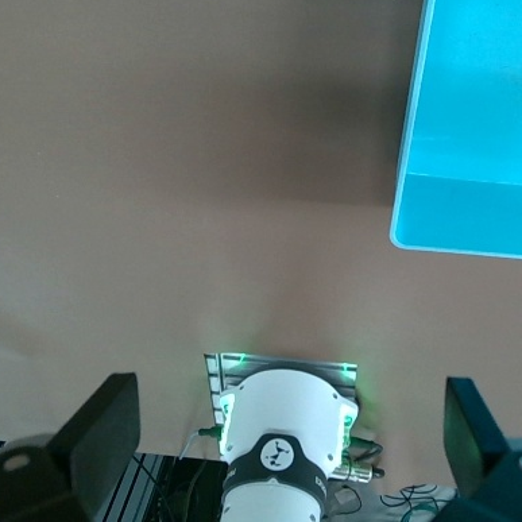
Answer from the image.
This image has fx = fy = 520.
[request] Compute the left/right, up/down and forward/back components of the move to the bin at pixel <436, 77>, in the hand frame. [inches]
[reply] 4.1 inches to the right, 5.2 inches up and 11.7 inches forward.
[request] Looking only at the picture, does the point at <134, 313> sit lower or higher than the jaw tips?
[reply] Higher.
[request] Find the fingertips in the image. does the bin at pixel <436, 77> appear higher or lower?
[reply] Higher.
